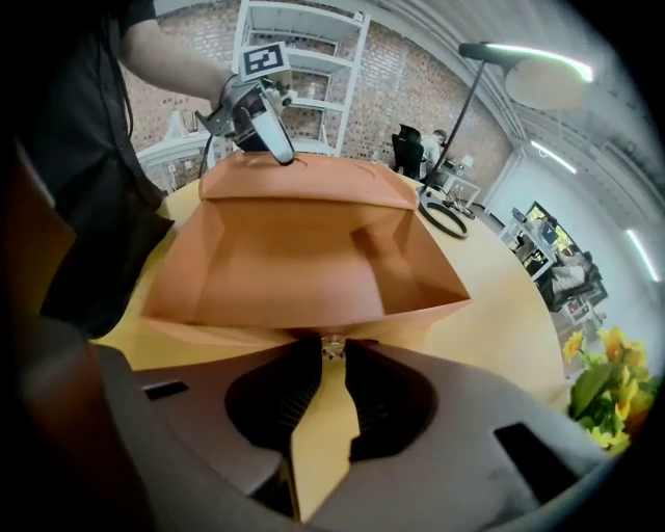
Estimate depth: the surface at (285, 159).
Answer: About 0.178m from the camera.
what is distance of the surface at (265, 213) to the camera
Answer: It's 0.162m away.
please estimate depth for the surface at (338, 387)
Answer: It's about 0.097m away.
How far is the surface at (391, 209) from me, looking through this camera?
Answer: Its depth is about 0.176m.
